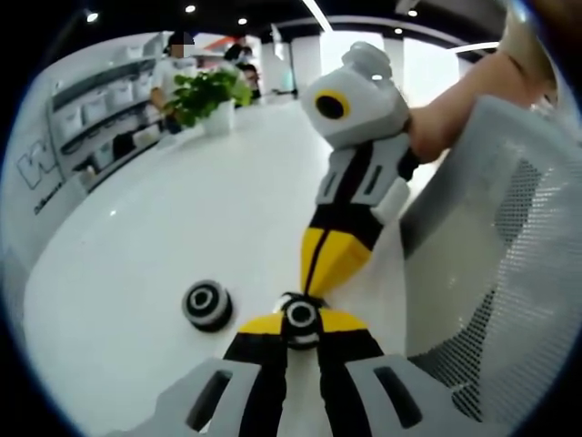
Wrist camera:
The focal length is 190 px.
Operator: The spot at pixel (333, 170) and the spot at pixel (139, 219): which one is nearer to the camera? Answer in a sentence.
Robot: The spot at pixel (333, 170) and the spot at pixel (139, 219) differ in depth, and the closer of them is the spot at pixel (333, 170).
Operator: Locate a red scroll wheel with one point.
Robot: I don't see any red scroll wheel in this image.
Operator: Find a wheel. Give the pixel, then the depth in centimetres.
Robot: (300, 317), 12 cm
